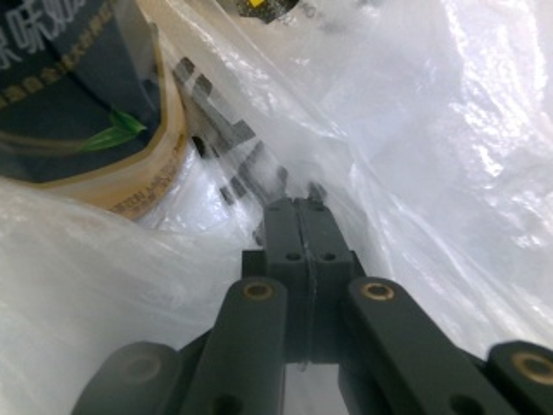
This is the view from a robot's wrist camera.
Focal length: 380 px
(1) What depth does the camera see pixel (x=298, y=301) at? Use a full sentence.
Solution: From the viewpoint of this photo, pixel (x=298, y=301) is 81mm away.
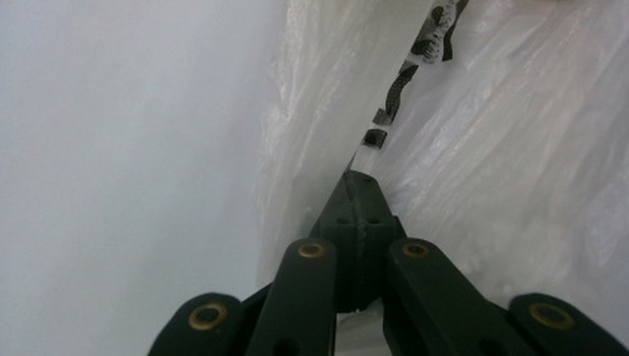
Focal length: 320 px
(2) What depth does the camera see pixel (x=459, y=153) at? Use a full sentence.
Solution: From the viewpoint of this photo, pixel (x=459, y=153) is 102mm away.
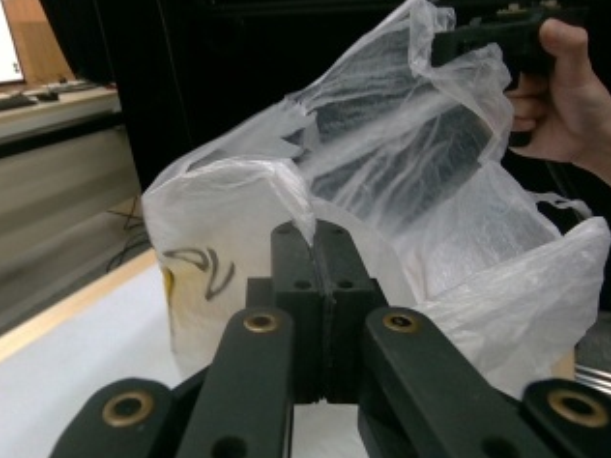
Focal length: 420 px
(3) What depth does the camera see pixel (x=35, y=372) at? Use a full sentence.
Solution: From the viewpoint of this photo, pixel (x=35, y=372) is 415mm away.
